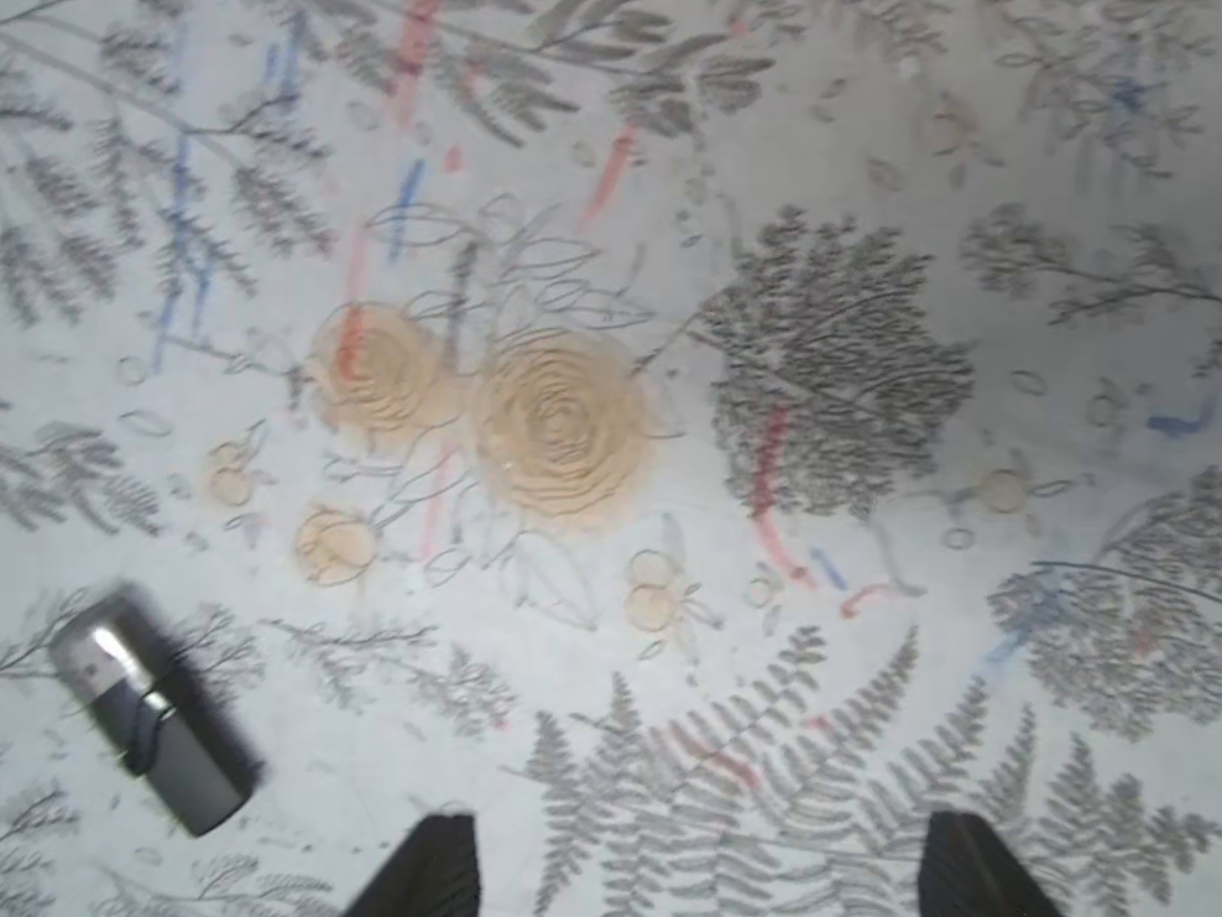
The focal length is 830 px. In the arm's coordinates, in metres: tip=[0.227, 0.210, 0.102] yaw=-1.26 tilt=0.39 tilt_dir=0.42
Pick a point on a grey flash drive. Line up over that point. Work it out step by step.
Grey flash drive: at (161, 733)
Going straight down, the gripper lands at: (721, 591)
Gap right in the image ≈ -0.126 m
Gap up in the image ≈ -0.031 m
Image right, in the arm's axes = (cos(yaw), sin(yaw)) = (cos(-1.26), sin(-1.26)) = (0.306, -0.952)
Image up, in the arm's axes = (-sin(yaw), cos(yaw)) = (0.952, 0.306)
Move = gap right × image right + gap up × image up = -0.126 × (0.306, -0.952) + (-0.031) × (0.952, 0.306) = (-0.068, 0.110) m
Goal = tip + move = (0.227, 0.210) + (-0.068, 0.110) = (0.159, 0.320) m
Distance to move = √((-0.068)² + 0.110²) = 0.129 m
Lined up before moving (within 0.02 m)? 0.129 ≥ 0.02, so no
